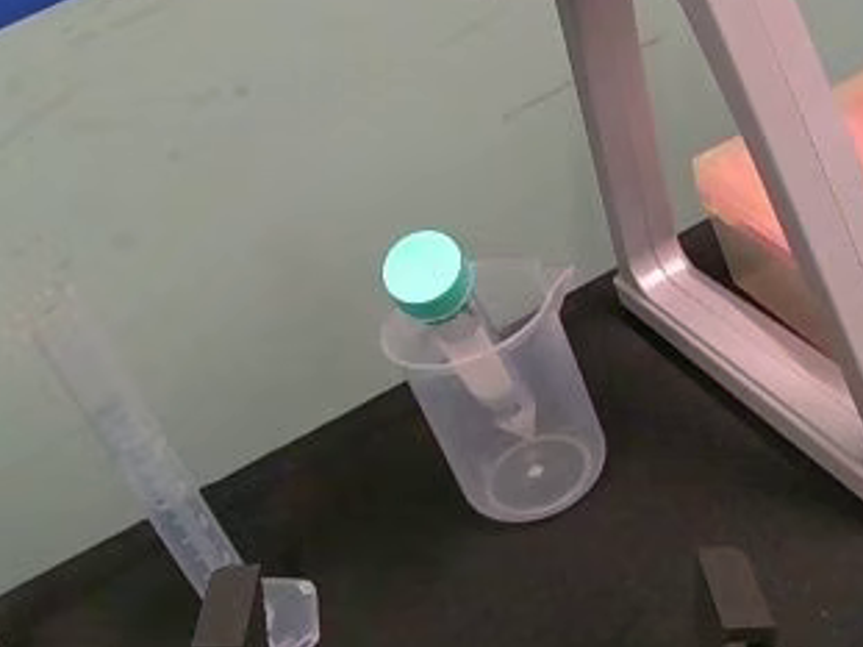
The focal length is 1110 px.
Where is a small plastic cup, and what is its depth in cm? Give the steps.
Pixel: (509, 426)
Edges: (419, 407), (582, 374)
Span in the image = √((582 - 419)² + (407 - 374)²) = 166 px
Physical span ≈ 4.8 cm
Distance from the camera = focal length × physical span / span in the image = 1110 × 4.8 / 166 = 32.1 cm
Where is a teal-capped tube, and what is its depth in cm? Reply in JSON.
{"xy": [434, 290], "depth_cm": 29.0}
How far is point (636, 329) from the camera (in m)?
0.396
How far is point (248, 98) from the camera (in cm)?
65.5
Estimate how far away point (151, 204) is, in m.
0.665
